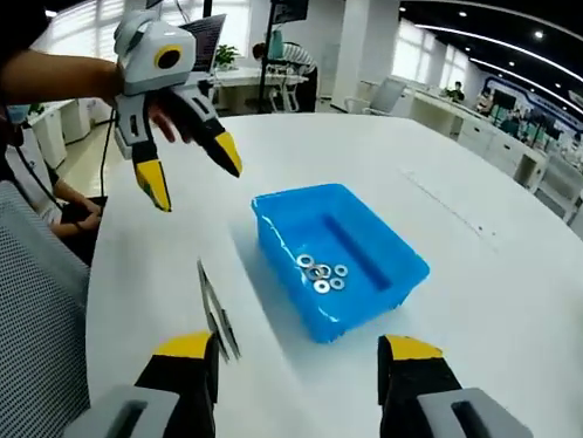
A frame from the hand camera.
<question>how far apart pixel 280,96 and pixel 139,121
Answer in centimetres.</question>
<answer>about 234.9 cm</answer>
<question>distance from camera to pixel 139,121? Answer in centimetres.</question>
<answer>about 18.7 cm</answer>
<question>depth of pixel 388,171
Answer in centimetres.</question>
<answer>about 49.7 cm</answer>
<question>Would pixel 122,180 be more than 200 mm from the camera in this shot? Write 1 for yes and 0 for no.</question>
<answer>1</answer>
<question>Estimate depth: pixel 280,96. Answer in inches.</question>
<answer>about 88.5 in</answer>
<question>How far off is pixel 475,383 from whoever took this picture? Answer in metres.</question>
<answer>about 0.149 m</answer>
